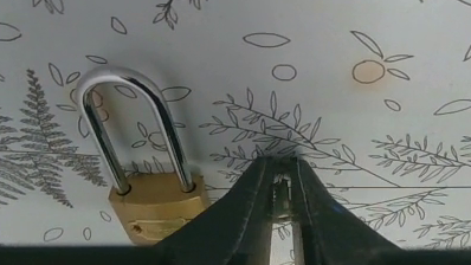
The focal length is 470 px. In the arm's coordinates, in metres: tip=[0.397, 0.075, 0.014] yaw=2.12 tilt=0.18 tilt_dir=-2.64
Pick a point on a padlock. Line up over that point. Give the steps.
Padlock: at (154, 205)
Spot straight below the gripper: (281, 168)
Offset right in the picture ≈ -0.041 m
Offset up in the picture ≈ -0.007 m
Picture right, in the arm's axes = (cos(yaw), sin(yaw)) = (cos(2.12), sin(2.12)) = (-0.522, 0.853)
Picture up, in the arm's axes = (-sin(yaw), cos(yaw)) = (-0.853, -0.522)
Move = offset right × picture right + offset up × picture up = -0.041 × (-0.522, 0.853) + (-0.007) × (-0.853, -0.522) = (0.027, -0.031) m
Goal = tip + move = (0.397, 0.075) + (0.027, -0.031) = (0.424, 0.044) m
Distance to move = √(0.027² + (-0.031)²) = 0.041 m
Lined up before the move (within 0.02 m)? 0.041 ≥ 0.02, so no
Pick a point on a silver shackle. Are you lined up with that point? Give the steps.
Silver shackle: at (107, 75)
Spot straight below the gripper: (281, 168)
Offset right in the picture ≈ -0.046 m
Offset up in the picture ≈ 0.038 m
Picture right, in the arm's axes = (cos(yaw), sin(yaw)) = (cos(2.12), sin(2.12)) = (-0.522, 0.853)
Picture up, in the arm's axes = (-sin(yaw), cos(yaw)) = (-0.853, -0.522)
Move = offset right × picture right + offset up × picture up = -0.046 × (-0.522, 0.853) + 0.038 × (-0.853, -0.522) = (-0.008, -0.059) m
Goal = tip + move = (0.397, 0.075) + (-0.008, -0.059) = (0.389, 0.016) m
Distance to move = √((-0.008)² + (-0.059)²) = 0.060 m
Lined up (within 0.02 m)? 0.060 ≥ 0.02, so no
